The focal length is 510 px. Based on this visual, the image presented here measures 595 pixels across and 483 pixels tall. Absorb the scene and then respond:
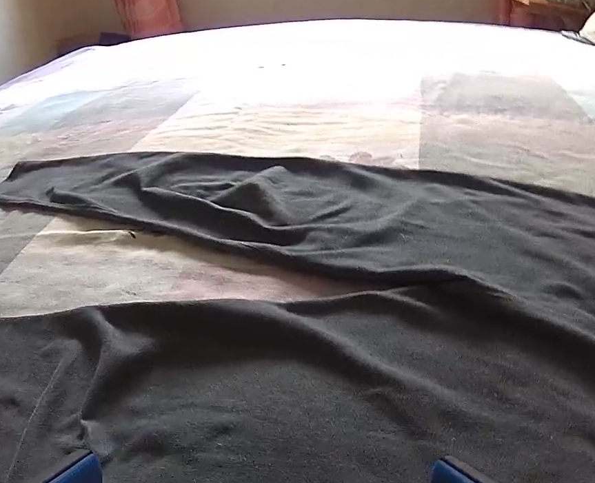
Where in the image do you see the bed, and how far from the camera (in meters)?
(356, 94), 0.725 meters

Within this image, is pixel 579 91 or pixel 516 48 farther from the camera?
pixel 516 48

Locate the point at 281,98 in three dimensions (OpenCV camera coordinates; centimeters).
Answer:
(-2.1, -20.9, 72.9)

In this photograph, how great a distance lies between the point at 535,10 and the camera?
5.420 feet

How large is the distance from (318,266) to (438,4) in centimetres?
237.7

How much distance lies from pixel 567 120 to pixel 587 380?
1.565 ft

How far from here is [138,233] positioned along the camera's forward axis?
43.6 centimetres

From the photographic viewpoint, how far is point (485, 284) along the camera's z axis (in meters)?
0.306

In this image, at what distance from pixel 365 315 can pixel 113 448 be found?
0.169 m

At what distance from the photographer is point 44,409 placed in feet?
0.863

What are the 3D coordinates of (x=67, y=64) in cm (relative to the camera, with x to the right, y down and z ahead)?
(-70.0, -58.7, 144.0)

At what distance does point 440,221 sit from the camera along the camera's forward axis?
1.334 ft

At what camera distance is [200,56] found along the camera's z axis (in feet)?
3.674

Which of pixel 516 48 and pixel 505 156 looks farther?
pixel 516 48

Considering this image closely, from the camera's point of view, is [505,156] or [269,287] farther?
[505,156]

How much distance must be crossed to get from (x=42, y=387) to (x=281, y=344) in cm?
15.5

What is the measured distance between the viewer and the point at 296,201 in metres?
0.457

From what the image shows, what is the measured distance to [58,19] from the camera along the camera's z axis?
7.957ft
